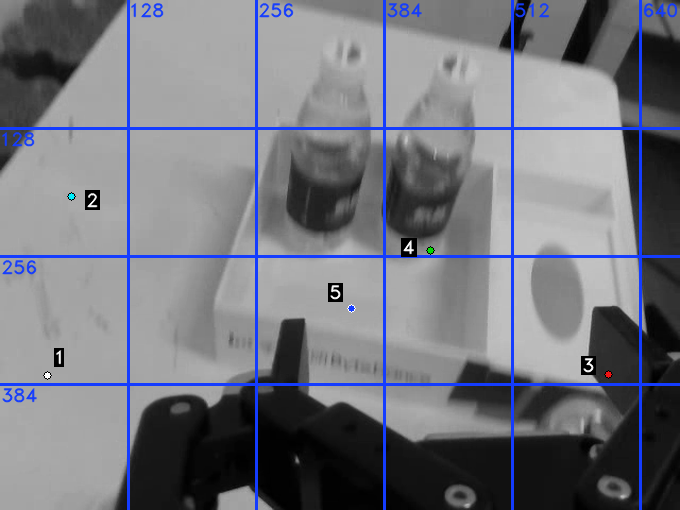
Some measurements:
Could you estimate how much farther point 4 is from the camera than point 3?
approximately 423 mm

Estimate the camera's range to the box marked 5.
approximately 553 mm

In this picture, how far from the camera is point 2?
approximately 600 mm

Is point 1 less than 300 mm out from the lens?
no

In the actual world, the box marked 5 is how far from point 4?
approximately 100 mm

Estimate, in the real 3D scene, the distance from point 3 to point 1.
approximately 433 mm

